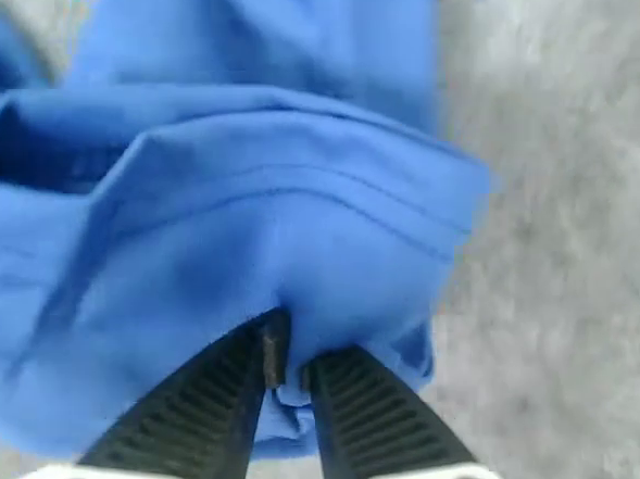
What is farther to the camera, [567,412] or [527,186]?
[567,412]

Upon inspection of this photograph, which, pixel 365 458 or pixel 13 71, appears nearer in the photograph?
pixel 365 458

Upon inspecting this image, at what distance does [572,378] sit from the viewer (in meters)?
0.179

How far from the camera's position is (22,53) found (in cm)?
14.2

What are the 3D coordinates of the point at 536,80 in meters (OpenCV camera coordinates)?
(0.065, -0.048, 0.148)

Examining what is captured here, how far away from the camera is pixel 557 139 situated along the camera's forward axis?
153 millimetres

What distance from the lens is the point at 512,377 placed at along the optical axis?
0.584ft

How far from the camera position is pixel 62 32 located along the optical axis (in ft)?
0.464

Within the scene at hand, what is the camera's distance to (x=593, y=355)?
6.93 inches

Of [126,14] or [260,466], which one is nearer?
[126,14]

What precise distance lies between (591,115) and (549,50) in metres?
0.024

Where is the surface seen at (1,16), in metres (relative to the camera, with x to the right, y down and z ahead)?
(-0.090, -0.063, 0.140)

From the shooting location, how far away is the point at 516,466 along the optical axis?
19.0 cm

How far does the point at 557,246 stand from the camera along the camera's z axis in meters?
0.163

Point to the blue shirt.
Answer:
[240, 202]

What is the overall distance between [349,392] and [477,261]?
0.083m

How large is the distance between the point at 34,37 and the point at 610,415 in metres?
0.232

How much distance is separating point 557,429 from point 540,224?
0.083m
